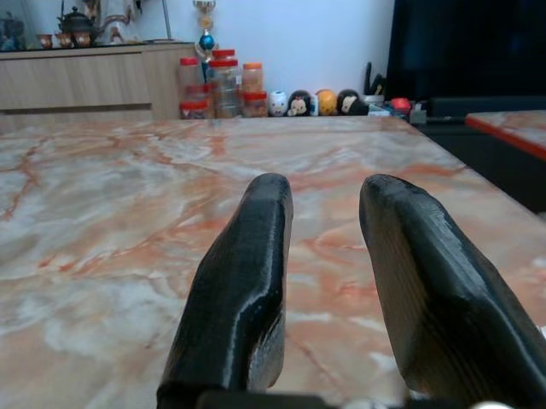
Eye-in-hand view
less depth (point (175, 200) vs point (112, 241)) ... Point (112, 241).
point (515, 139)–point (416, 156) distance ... 9.7 inches.
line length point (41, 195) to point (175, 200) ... 7.4 inches.
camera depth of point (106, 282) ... 10.9 inches.
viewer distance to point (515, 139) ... 24.9 inches.
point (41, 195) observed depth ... 17.7 inches.
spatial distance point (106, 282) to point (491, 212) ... 14.8 inches.
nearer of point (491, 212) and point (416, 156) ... Point (491, 212).
